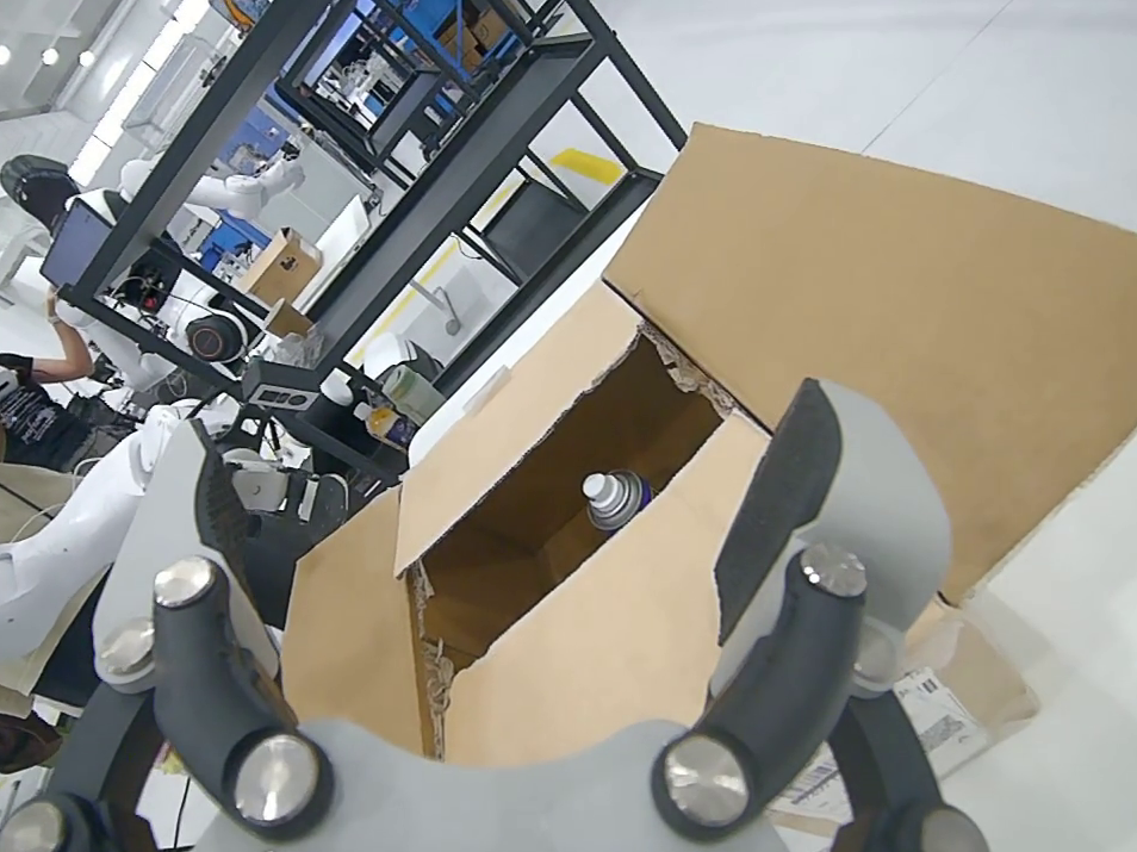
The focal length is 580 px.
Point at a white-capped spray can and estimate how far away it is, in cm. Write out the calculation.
Pixel: (610, 496)
Edges: (589, 513), (638, 476)
Size in the image = sqrt((638 - 589)^2 + (513 - 476)^2) = 61 px
Physical size ≈ 3.7 cm
Depth = focal length * physical size / size in the image = 580 * 3.7 / 61 = 35.2 cm
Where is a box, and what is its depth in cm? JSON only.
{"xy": [919, 308], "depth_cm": 20.7}
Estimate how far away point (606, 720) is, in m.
0.23
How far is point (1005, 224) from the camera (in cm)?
18.9
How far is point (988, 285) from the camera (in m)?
0.19
